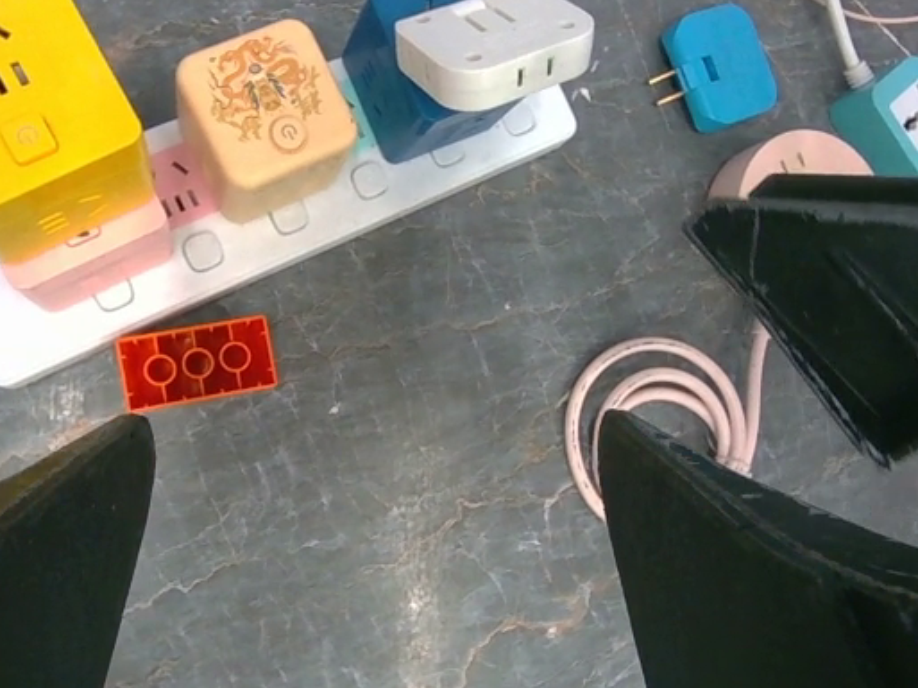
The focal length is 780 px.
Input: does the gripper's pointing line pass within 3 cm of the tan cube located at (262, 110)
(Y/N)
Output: N
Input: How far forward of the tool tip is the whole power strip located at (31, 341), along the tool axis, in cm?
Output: 12.2 cm or so.
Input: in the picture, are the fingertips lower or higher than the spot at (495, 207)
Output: The fingertips are lower in the picture.
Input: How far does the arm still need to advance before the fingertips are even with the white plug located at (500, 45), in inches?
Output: The white plug located at (500, 45) is 6.8 in ahead.
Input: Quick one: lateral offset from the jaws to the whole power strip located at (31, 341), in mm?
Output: 143 mm to the left, approximately.
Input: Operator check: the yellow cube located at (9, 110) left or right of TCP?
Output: Left, no doubt.
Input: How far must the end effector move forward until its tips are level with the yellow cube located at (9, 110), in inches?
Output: 4.1 in.
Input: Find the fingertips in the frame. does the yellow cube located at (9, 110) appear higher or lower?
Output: In the frame, the yellow cube located at (9, 110) appears higher than the fingertips.
